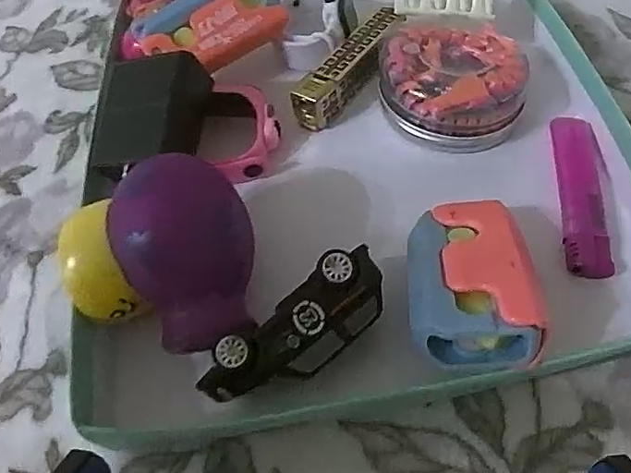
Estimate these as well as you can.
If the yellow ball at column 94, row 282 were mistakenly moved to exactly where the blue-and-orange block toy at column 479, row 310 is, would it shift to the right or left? Right
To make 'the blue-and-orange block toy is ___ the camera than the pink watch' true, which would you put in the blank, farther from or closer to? Closer to
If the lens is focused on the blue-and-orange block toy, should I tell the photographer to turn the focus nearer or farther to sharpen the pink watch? Farther
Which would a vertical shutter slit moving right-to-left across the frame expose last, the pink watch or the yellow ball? The yellow ball
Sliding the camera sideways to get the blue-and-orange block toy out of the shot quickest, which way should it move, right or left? Left
